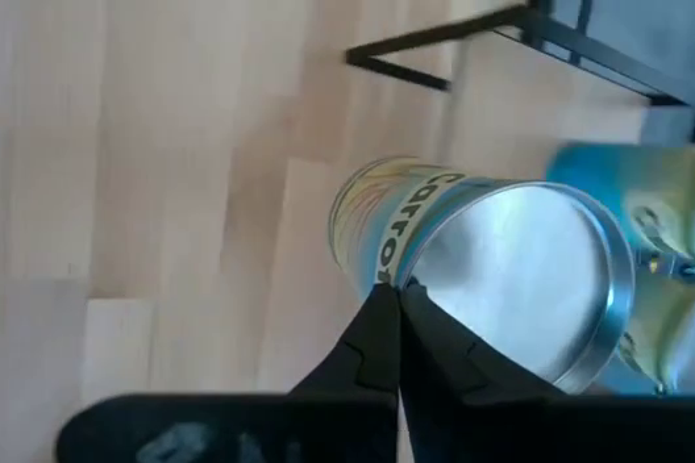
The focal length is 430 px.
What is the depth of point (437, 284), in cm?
12.5
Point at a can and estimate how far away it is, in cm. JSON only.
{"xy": [681, 192], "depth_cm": 23.1}
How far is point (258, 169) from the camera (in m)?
0.350
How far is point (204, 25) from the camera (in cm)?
30.6
